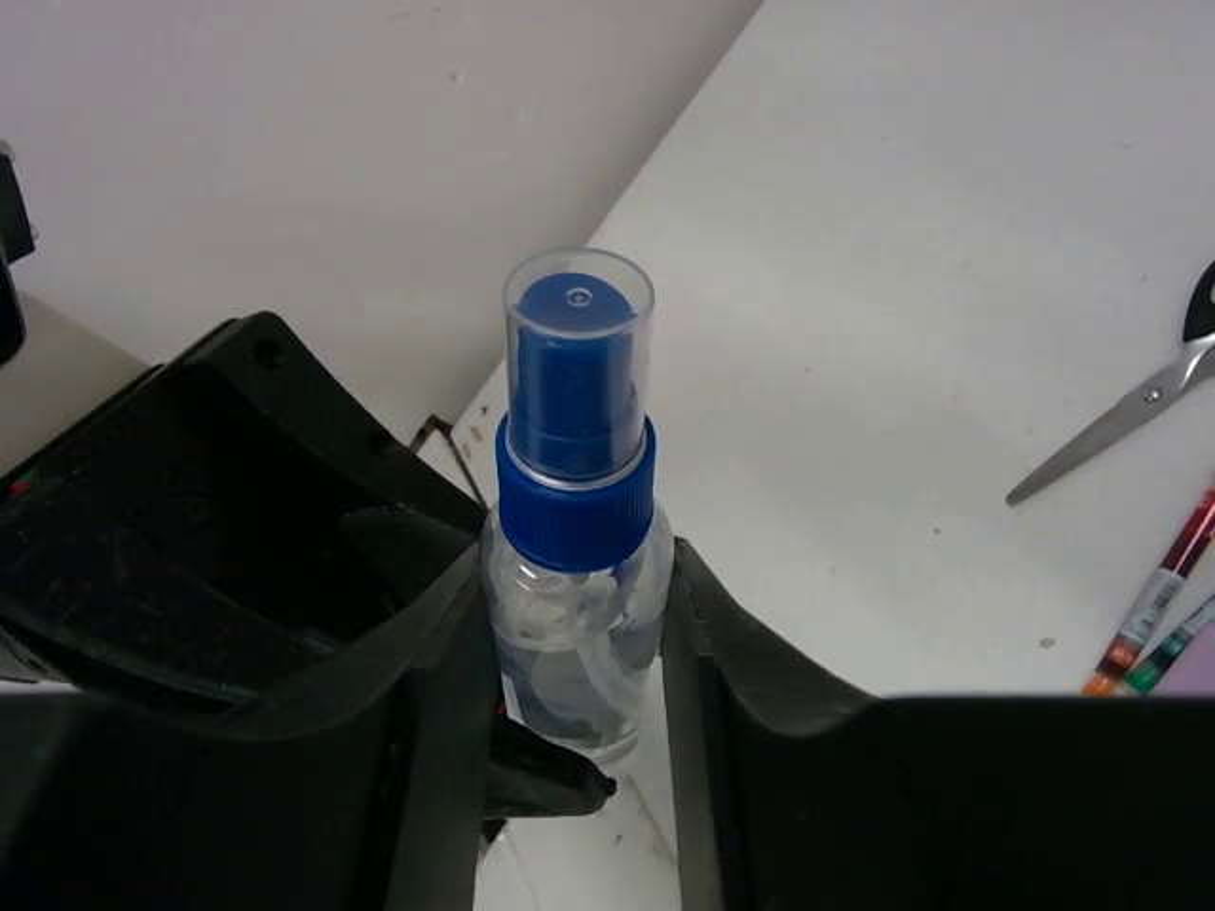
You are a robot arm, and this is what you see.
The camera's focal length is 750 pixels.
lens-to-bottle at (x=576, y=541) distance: 0.109 metres
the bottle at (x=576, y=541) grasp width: 0.024 metres
